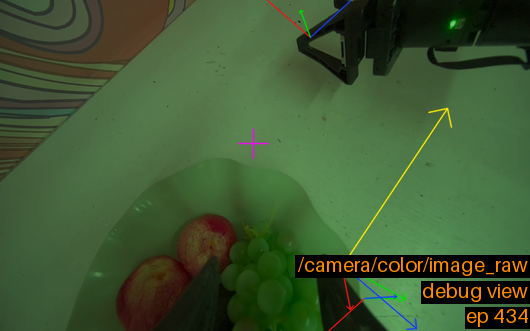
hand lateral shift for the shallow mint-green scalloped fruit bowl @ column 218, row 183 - left by 4.7 centimetres
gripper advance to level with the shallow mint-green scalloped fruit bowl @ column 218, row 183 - 10.5 centimetres
